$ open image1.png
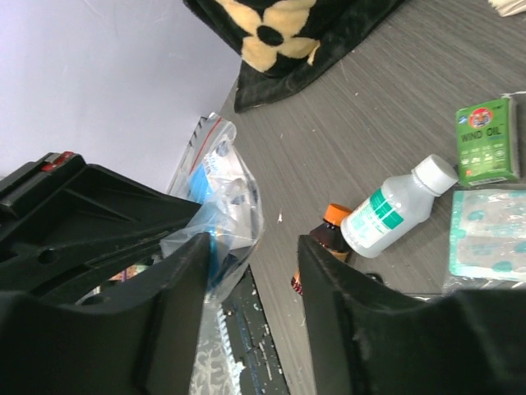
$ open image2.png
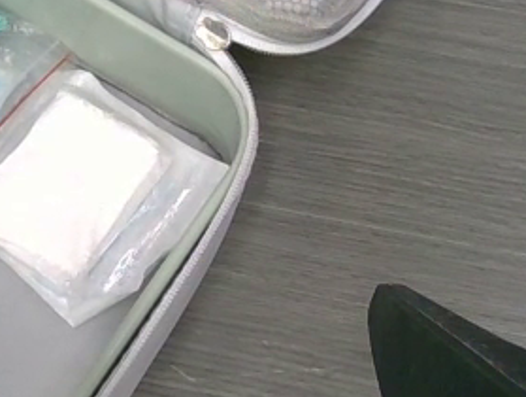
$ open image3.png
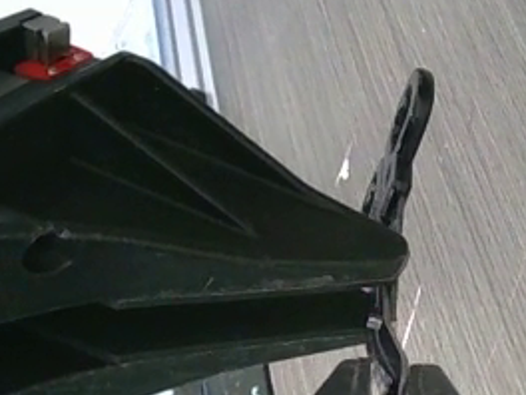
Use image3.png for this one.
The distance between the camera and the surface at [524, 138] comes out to 31.2 centimeters.
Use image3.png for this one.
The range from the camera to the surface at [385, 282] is 18.1 centimeters.
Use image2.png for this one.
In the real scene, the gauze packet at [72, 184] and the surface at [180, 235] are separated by 5.3 centimeters, point to point.
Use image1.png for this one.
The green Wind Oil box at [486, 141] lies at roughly 22.9 centimeters from the camera.
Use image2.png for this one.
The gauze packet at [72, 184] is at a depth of 32.2 centimeters.
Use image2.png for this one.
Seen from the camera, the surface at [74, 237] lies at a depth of 31.8 centimeters.
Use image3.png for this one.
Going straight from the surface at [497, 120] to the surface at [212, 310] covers 19.7 centimeters.
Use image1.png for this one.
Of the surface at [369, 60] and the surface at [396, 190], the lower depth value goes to the surface at [396, 190].
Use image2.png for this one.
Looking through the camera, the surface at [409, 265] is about 35.8 centimeters away.
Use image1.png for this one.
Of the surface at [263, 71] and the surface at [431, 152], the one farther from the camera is the surface at [263, 71].
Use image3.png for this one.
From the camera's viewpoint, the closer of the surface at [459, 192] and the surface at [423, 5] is the surface at [459, 192].
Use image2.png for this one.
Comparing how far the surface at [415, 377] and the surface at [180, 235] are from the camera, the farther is the surface at [180, 235].
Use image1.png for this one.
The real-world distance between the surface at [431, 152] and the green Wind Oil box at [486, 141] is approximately 5.5 centimeters.
